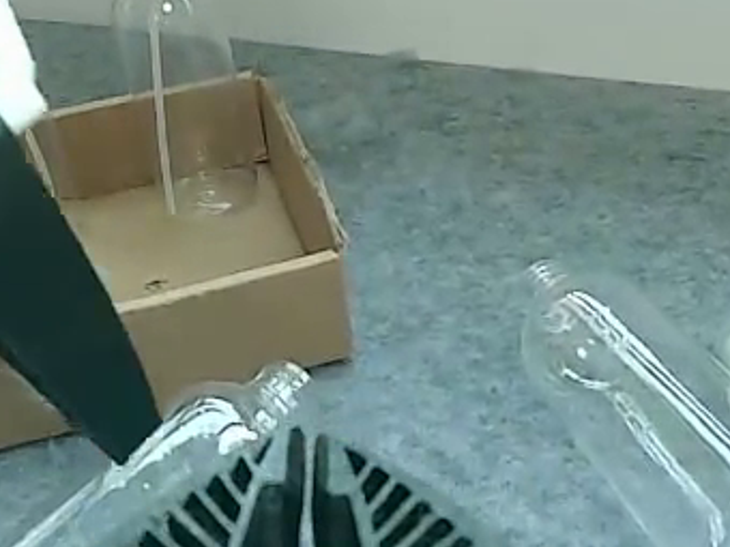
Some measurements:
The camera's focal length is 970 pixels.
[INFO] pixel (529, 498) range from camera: 10.2 in
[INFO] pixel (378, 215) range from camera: 14.9 in
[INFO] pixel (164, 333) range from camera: 11.1 in
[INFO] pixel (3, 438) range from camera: 11.3 in
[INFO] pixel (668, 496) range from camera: 10.0 in
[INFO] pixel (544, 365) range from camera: 11.8 in
